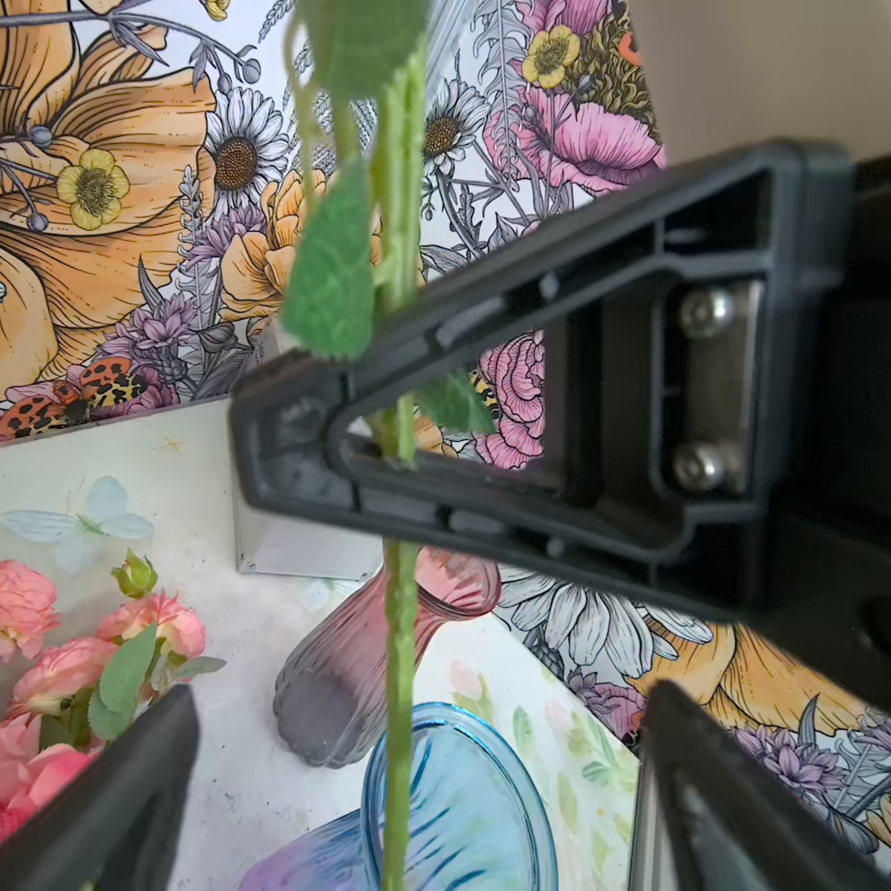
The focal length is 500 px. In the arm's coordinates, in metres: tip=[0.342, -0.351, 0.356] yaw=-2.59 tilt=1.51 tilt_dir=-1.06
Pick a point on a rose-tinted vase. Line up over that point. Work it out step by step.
Rose-tinted vase: at (332, 676)
Spot straight below the gripper: (428, 714)
Error right in the image ≈ 0.072 m (as if seen from straight overhead; perspective puts the point's pixel left of the landing spot)
Error up in the image ≈ 0.191 m
Image right, in the arm's axes = (cos(yaw), sin(yaw)) = (cos(-2.59), sin(-2.59)) = (-0.852, -0.524)
Image up, in the arm's axes = (-sin(yaw), cos(yaw)) = (0.524, -0.852)
Move = error right × image right + error up × image up = 0.072 × (-0.852, -0.524) + 0.191 × (0.524, -0.852) = (0.039, -0.200) m
Goal = tip + move = (0.342, -0.351) + (0.039, -0.200) = (0.381, -0.551) m
Length of the move = √(0.039² + (-0.200)²) = 0.204 m
Lined up before the move (within 0.02 m)? 0.204 ≥ 0.02, so no
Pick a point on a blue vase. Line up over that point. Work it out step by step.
Blue vase: at (480, 833)
Spot straight below the gripper: (428, 714)
Error right in the image ≈ 0.126 m
Error up in the image ≈ 0.063 m (as if seen from straight overhead; perspective puts the point's pixel below the landing spot)
Image right, in the arm's axes = (cos(yaw), sin(yaw)) = (cos(-2.59), sin(-2.59)) = (-0.852, -0.524)
Image up, in the arm's axes = (-sin(yaw), cos(yaw)) = (0.524, -0.852)
Move = error right × image right + error up × image up = 0.126 × (-0.852, -0.524) + 0.063 × (0.524, -0.852) = (-0.074, -0.120) m
Goal = tip + move = (0.342, -0.351) + (-0.074, -0.120) = (0.268, -0.471) m
Length of the move = √((-0.074)² + (-0.120)²) = 0.141 m
Lined up before the move (within 0.02 m)? 0.141 ≥ 0.02, so no
